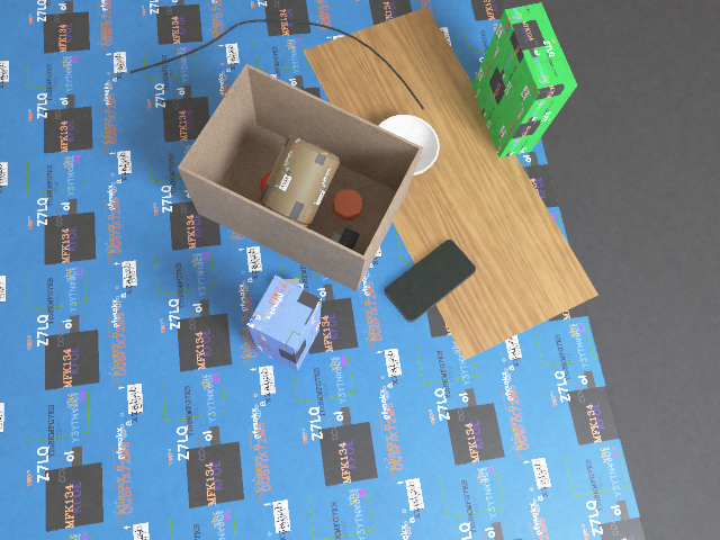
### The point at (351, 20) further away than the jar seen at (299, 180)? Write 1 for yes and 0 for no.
1

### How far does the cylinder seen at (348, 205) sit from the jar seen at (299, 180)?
14.4 centimetres

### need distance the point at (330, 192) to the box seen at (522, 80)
36.3 centimetres

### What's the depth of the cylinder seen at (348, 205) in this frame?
104.5 centimetres

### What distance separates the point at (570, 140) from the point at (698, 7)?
73.9 centimetres

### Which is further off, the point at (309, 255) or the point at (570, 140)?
the point at (570, 140)

